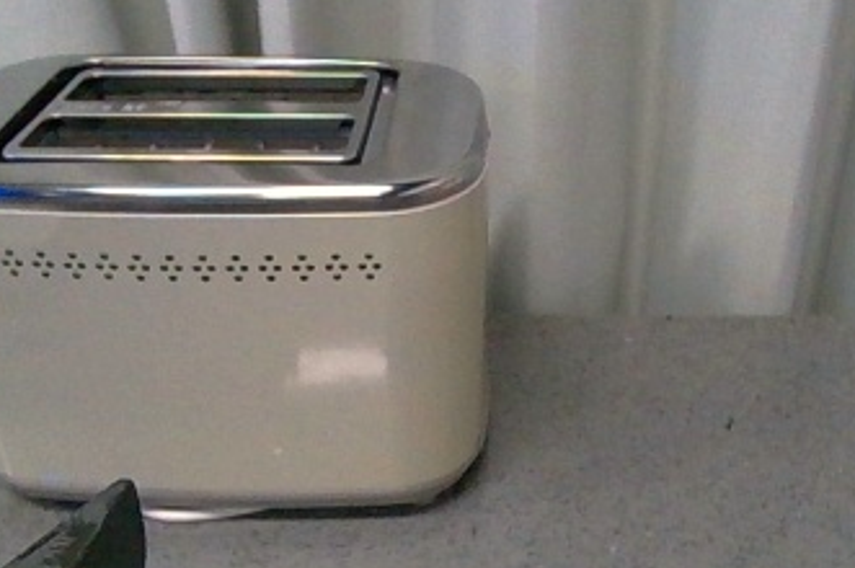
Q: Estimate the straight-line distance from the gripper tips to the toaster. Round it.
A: around 13 in
